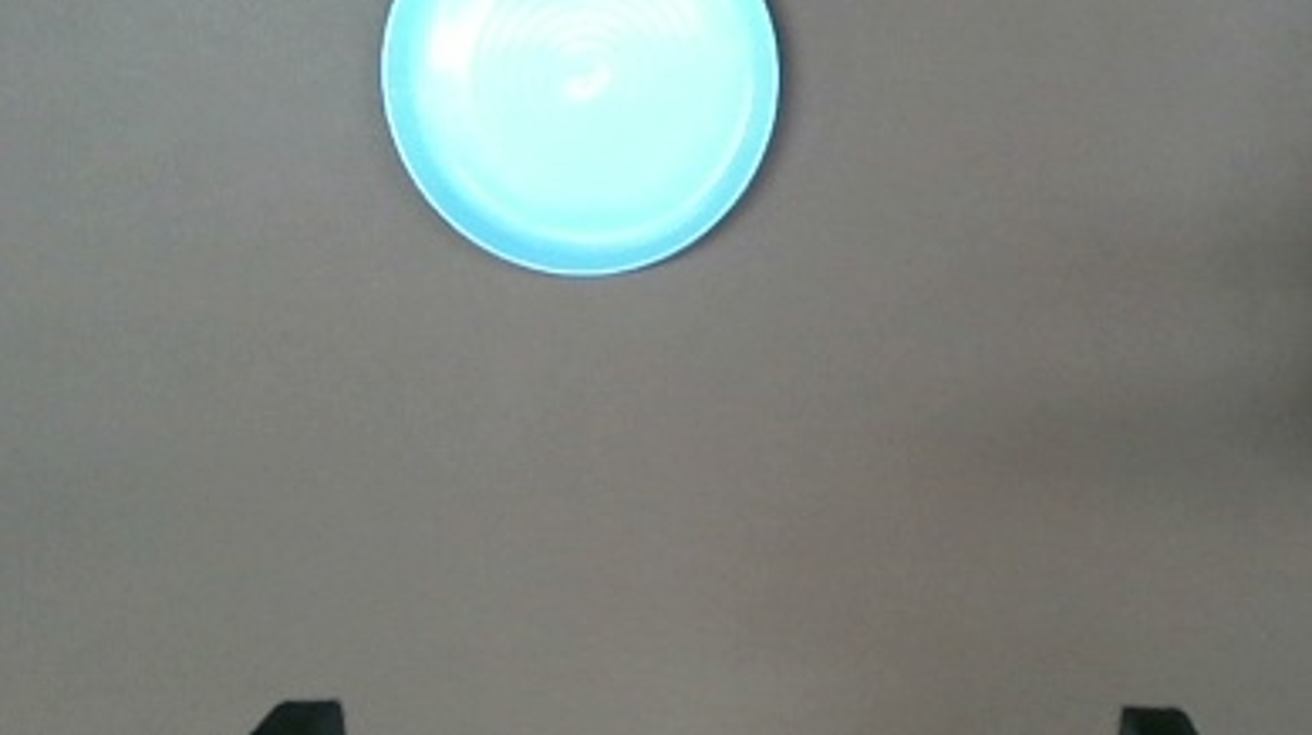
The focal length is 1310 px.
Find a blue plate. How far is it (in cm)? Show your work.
Position in the image: (581, 55)
Endpoints: (382, 74), (777, 74)
Apparent size = 777 − 382 = 395 px
True size ≈ 18.4 cm
Distance = focal length × true size / apparent size = 1310 × 18.4 / 395 = 61.0 cm
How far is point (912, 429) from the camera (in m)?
0.64
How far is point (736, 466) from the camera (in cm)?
64.6
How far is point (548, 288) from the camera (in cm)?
63.5
